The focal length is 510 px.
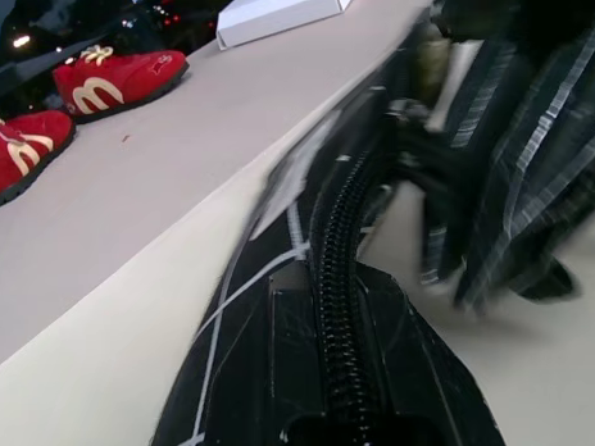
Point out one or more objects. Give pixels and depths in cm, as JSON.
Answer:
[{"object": "black zipper teeth", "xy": [343, 278], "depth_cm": 7.8}]

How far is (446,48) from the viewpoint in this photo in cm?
13.5

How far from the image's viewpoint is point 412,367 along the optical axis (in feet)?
0.213

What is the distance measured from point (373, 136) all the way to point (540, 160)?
0.125 feet

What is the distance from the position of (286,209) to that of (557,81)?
6.0cm

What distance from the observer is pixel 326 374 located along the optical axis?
2.51 inches

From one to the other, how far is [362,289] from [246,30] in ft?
2.006

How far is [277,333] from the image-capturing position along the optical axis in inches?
2.68

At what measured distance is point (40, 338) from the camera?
0.258 metres

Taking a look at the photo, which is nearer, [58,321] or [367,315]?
[367,315]

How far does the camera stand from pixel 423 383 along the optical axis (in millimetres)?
63

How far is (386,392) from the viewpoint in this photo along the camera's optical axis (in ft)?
0.203

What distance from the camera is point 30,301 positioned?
11.82 inches

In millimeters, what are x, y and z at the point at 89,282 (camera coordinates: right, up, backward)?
(-123, -35, -290)

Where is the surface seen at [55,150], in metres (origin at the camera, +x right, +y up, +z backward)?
(-0.272, 0.082, -0.559)

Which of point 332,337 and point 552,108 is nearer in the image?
point 332,337

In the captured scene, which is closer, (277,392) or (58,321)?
(277,392)
